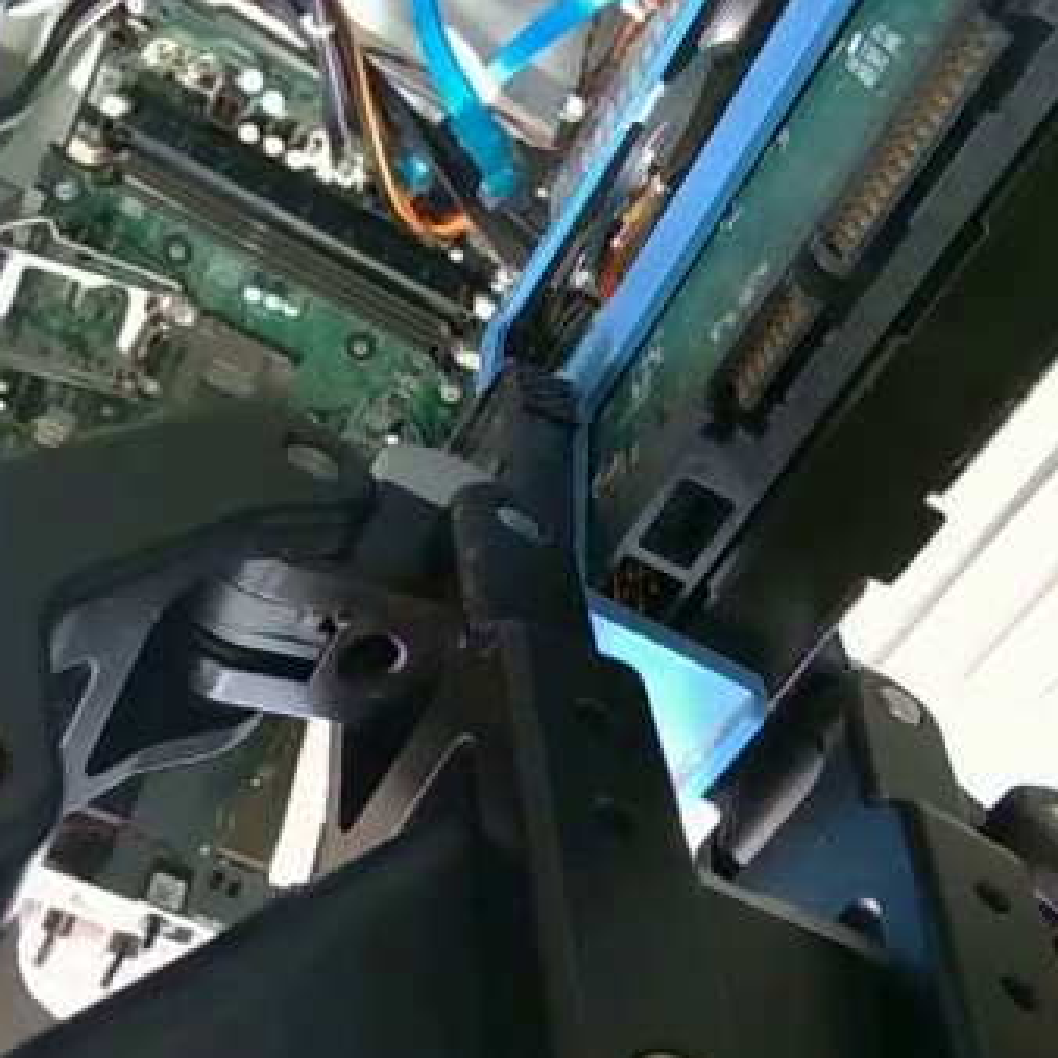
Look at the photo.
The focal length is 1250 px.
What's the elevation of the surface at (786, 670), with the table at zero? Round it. 14 inches
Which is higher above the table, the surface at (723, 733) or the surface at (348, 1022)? The surface at (348, 1022)
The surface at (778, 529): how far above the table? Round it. 14 inches
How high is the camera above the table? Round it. 18 inches
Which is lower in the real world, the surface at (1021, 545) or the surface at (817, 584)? The surface at (1021, 545)
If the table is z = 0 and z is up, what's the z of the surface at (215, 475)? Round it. 15 inches
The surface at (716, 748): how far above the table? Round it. 14 inches
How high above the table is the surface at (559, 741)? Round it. 16 inches
